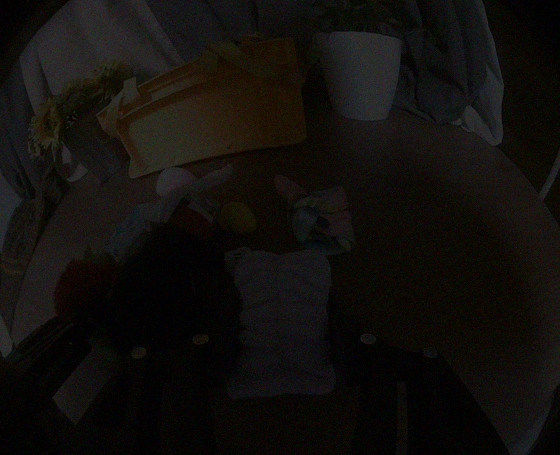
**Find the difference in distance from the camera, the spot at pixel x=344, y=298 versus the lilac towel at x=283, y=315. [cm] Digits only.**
4.2

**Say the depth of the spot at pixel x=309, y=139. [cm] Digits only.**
27.2

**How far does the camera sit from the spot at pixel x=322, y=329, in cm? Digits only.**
9.2

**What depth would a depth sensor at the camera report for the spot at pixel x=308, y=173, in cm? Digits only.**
22.3

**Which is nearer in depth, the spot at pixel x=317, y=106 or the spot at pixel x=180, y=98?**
spot at pixel x=180, y=98

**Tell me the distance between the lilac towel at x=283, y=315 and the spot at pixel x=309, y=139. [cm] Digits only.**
25.0

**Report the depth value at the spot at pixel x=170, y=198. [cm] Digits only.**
12.7

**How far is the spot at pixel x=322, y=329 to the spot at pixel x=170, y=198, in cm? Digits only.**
12.1

